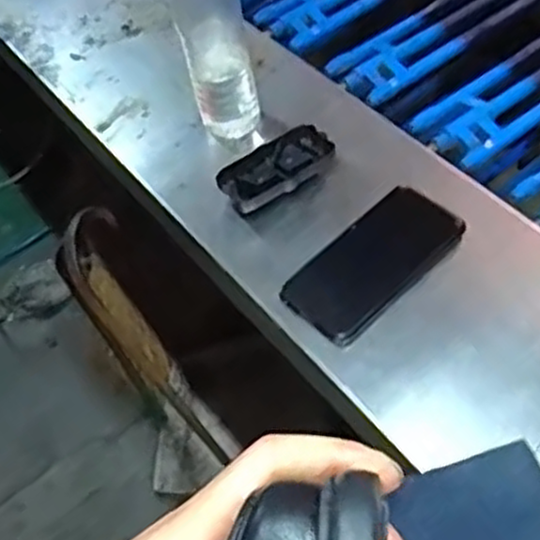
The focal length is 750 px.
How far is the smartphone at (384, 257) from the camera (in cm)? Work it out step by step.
Opposite edges: (307, 322), (438, 204)
Physical size parallel to the image plane: about 15.0 cm
Apparent size = sqrt((438 - 307)^2 + (322 - 204)^2) = 176 px
Distance from the camera = focal length * physical size / apparent size = 750 * 15.0 / 176 = 63.9 cm
